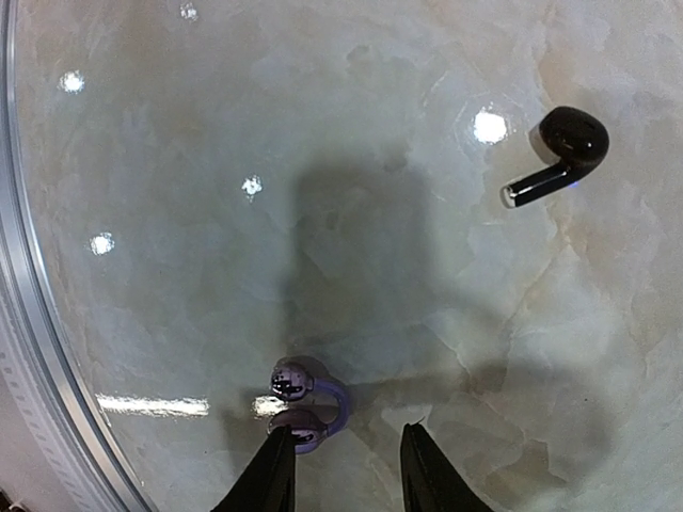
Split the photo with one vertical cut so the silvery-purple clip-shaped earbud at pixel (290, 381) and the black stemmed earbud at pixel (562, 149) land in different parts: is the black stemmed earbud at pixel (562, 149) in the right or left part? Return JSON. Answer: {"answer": "right"}
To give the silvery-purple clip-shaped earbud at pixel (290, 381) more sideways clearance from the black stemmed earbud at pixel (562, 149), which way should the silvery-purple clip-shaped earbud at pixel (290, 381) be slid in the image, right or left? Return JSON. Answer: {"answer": "left"}
